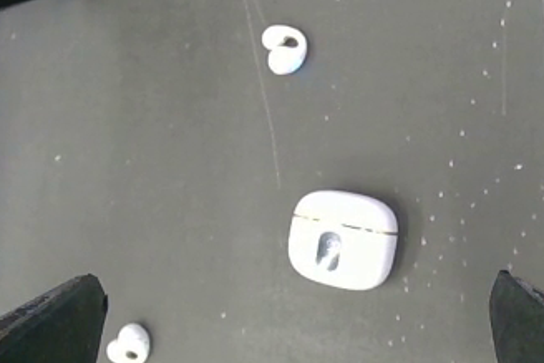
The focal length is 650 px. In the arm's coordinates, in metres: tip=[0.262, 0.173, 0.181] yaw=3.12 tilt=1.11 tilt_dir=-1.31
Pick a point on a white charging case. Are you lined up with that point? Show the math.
White charging case: pixel (344, 232)
Where the gripper would land if lowered vertically: (480, 298)
Gap right in the image ≈ -0.057 m
Gap up in the image ≈ 0.030 m
Image right, in the arm's axes = (cos(yaw), sin(yaw)) = (cos(3.12), sin(3.12)) = (-1.000, 0.022)
Image up, in the arm's axes = (-sin(yaw), cos(yaw)) = (-0.022, -1.000)
Move = gap right * image right + gap up * image up = -0.057 * (-1.000, 0.022) + 0.030 * (-0.022, -1.000) = (0.056, -0.031) m
New position = tip + move = (0.262, 0.173) + (0.056, -0.031) = (0.318, 0.142) m
Length of the move = sqrt(0.056^2 + (-0.031)^2) = 0.064 m
Lined up (within 0.02 m)? 0.064 >= 0.02, so no
